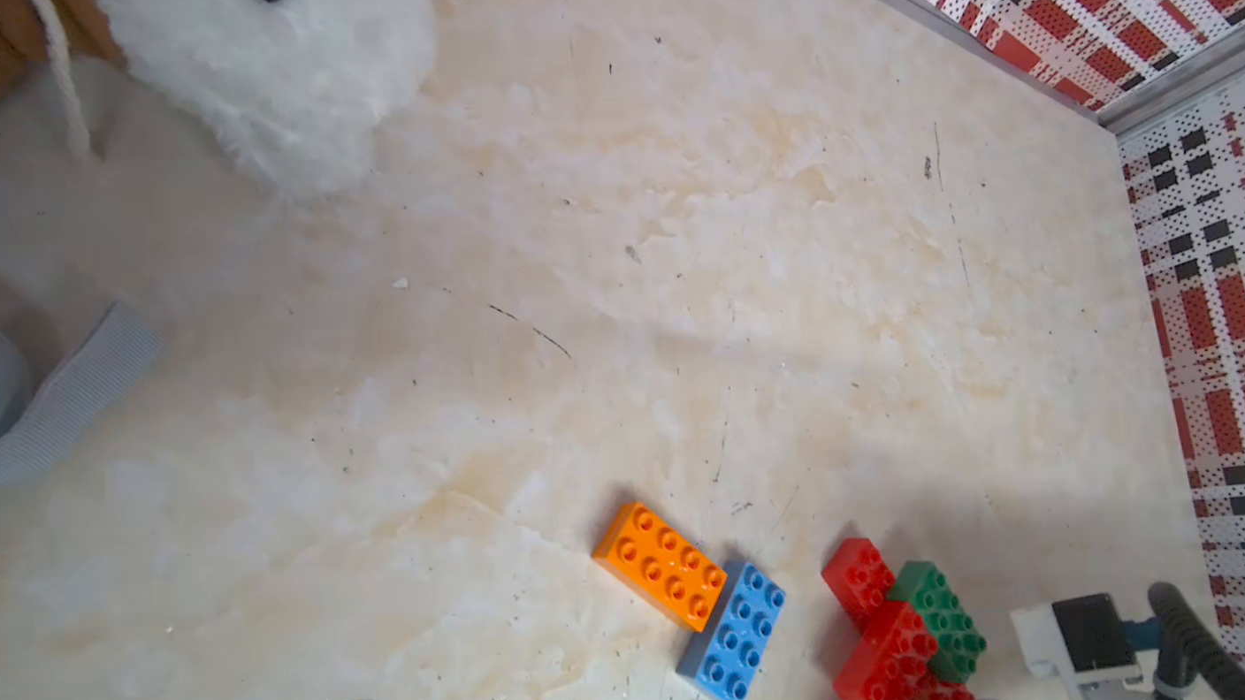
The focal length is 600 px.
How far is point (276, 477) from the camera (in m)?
0.241
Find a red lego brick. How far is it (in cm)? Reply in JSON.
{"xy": [897, 644], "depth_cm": 34.2}
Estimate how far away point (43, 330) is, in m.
0.216
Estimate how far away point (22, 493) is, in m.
0.204
